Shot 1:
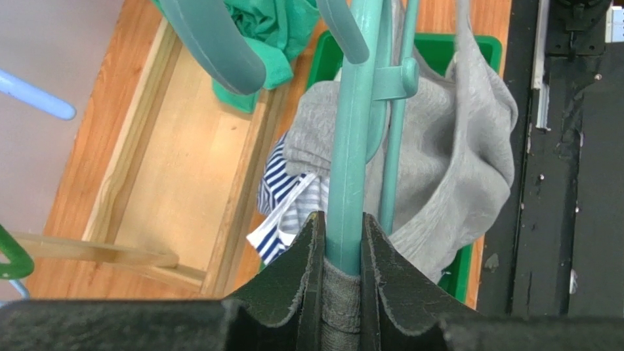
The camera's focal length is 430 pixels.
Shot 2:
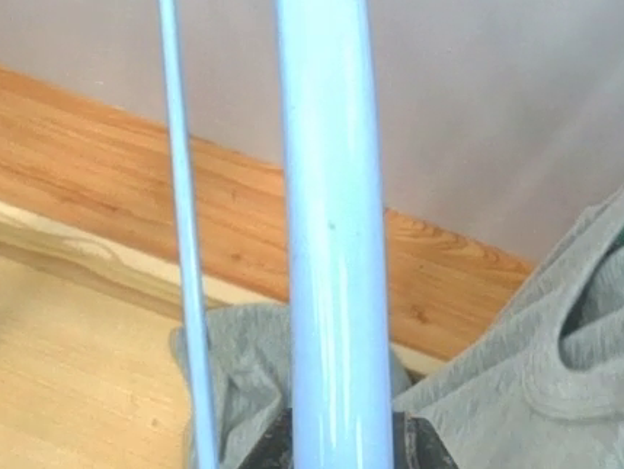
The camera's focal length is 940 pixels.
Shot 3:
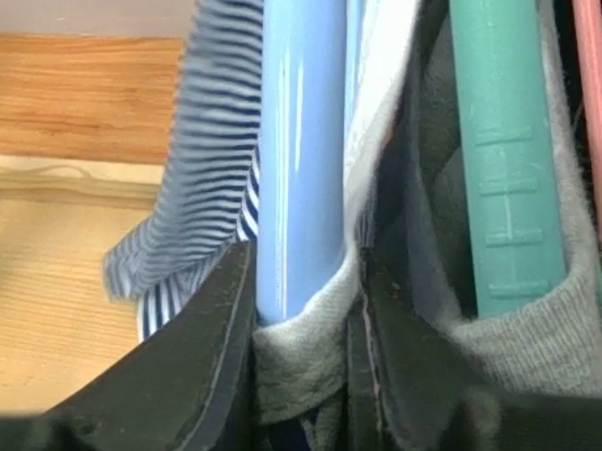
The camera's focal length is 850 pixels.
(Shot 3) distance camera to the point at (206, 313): 4.3 in
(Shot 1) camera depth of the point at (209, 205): 25.7 in
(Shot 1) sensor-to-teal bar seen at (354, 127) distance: 5.1 in
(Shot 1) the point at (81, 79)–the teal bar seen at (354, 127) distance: 31.4 in
